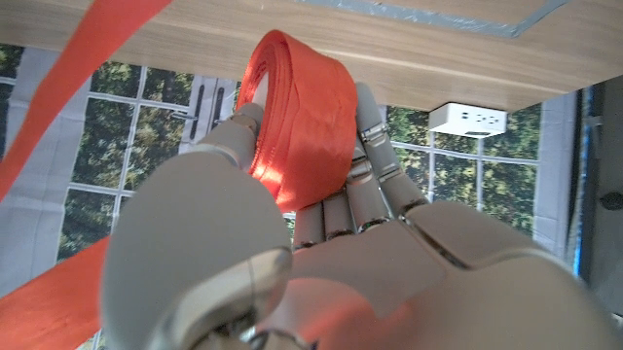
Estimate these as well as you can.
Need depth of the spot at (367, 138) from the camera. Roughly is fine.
5 in
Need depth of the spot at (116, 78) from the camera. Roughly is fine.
20 in
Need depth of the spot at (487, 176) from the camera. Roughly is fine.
22 in
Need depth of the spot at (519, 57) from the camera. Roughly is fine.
13 in
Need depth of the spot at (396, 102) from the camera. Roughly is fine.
21 in
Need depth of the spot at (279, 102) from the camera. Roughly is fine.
4 in
